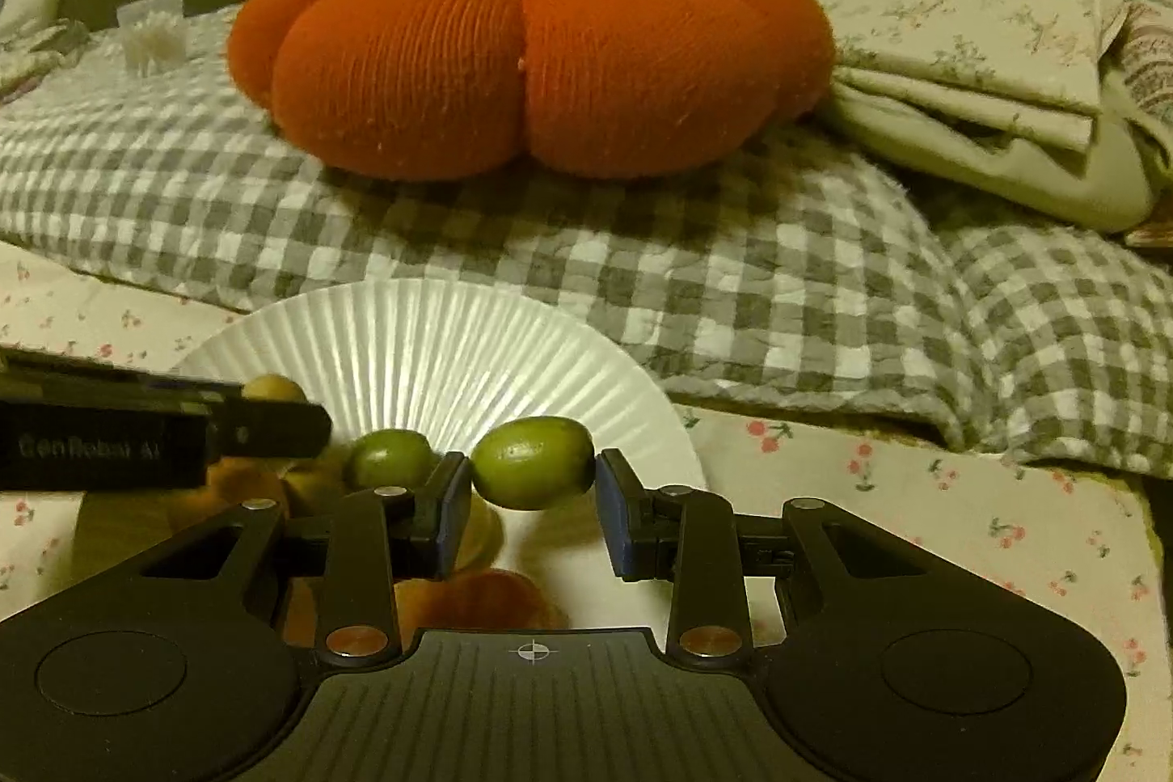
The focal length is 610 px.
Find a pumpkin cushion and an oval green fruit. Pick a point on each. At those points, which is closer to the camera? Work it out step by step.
Pumpkin cushion: at (402, 57), depth ≈ 22.4 cm
Oval green fruit: at (532, 462), depth ≈ 13.5 cm
Depths: 13.5 < 22.4
Closer: oval green fruit
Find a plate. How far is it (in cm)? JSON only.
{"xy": [446, 361], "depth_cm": 23.4}
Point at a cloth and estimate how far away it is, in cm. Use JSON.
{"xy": [981, 517], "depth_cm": 18.2}
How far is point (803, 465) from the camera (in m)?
0.207
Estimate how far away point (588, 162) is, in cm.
24.8
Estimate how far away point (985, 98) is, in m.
0.285
